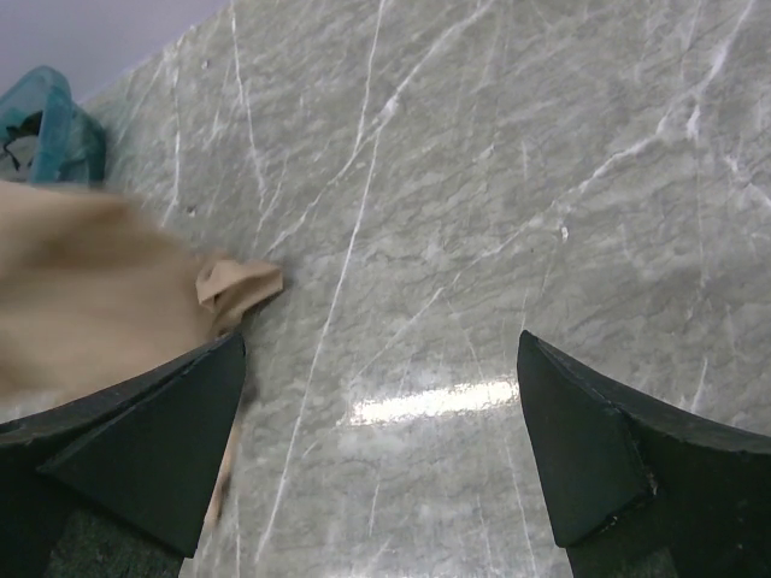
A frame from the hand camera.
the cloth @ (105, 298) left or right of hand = left
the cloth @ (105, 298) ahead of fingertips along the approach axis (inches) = 4.2
